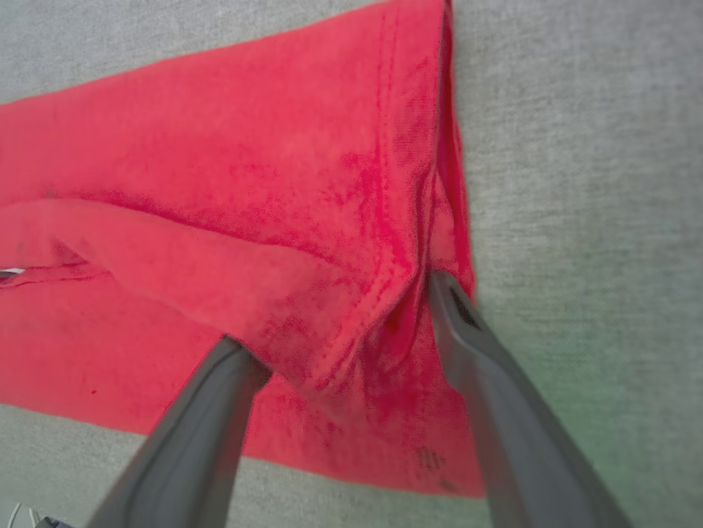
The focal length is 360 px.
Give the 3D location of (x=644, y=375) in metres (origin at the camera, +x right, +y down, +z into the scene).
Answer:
(0.073, 0.028, 0.086)

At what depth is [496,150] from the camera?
9.8cm

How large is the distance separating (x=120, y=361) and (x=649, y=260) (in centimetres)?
17.4

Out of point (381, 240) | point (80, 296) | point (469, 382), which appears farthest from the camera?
point (80, 296)

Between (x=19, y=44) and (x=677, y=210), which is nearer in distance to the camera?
(x=677, y=210)

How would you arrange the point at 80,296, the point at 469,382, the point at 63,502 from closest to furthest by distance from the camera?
1. the point at 469,382
2. the point at 80,296
3. the point at 63,502

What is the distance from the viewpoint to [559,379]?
0.09 meters

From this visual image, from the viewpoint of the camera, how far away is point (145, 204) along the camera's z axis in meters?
0.13

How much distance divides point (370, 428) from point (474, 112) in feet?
0.32

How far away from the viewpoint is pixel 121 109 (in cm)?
12.9

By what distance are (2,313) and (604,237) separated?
0.23 metres

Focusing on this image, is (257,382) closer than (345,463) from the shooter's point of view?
Yes

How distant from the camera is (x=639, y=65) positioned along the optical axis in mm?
88

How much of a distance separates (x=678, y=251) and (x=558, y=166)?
0.114ft

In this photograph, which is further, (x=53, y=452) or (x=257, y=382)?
(x=53, y=452)

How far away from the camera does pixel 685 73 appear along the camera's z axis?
0.277 ft

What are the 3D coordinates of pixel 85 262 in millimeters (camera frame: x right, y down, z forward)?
(-103, -1, 136)

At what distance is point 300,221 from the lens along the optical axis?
109 mm

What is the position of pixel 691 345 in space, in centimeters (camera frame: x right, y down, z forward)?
(8.2, 2.0, 8.3)

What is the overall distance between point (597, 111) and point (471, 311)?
2.45 inches

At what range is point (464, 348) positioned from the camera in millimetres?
76

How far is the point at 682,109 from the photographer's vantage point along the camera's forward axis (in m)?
0.08

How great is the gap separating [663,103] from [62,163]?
0.671ft
